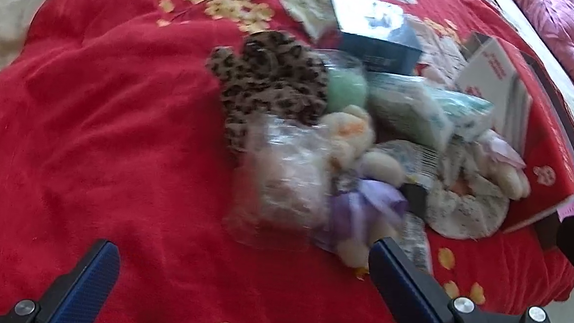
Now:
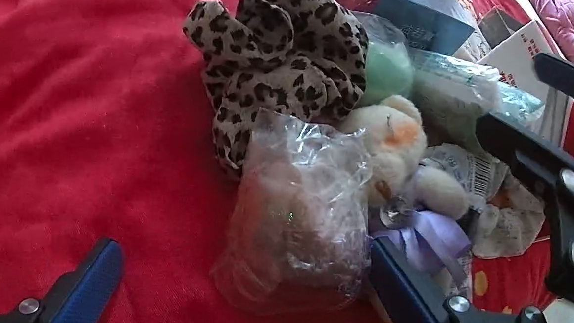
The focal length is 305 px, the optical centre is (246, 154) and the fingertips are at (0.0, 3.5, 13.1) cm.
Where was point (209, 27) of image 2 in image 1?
[222, 64]
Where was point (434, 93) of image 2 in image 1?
[385, 103]
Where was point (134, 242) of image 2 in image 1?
[171, 199]
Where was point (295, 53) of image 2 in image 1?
[278, 79]
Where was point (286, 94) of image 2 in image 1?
[270, 104]
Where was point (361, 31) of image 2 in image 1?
[322, 63]
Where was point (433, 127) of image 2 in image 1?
[388, 128]
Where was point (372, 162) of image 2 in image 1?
[328, 146]
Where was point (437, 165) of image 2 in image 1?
[383, 151]
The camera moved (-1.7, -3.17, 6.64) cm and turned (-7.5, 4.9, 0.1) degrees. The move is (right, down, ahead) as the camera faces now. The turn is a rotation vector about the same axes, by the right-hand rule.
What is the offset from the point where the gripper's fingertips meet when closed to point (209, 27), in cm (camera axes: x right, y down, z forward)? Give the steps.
Same point in image 1: (222, 64)
Lens distortion: too large to triangulate
Depth: about 11.6 cm
Right of the camera: about -1.5 cm
Down from the camera: about -5.1 cm
Offset = (right, down, depth) - fingertips = (-1.5, -5.1, 11.6) - (0.0, 3.5, 13.1) = (-1.5, -8.6, -1.5) cm
Between the fingers? no
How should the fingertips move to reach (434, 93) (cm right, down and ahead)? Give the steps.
Same point in image 1: (385, 103)
Lens distortion: too large to triangulate
Depth: about 13.1 cm
Right of the camera: about 9.5 cm
Down from the camera: about -3.0 cm
Offset = (right, down, depth) - fingertips = (9.5, -3.0, 13.1) - (0.0, 3.5, 13.1) = (9.5, -6.5, 0.0) cm
Between the fingers? no
